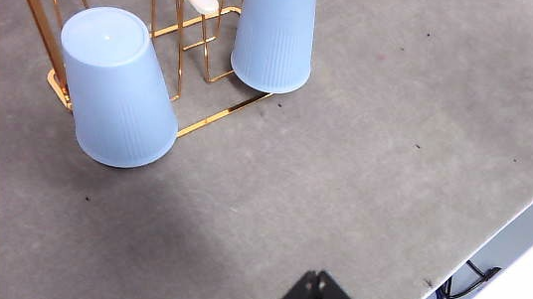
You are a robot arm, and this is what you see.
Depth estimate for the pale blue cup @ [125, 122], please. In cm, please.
34.9cm

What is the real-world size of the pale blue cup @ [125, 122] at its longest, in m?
0.128m

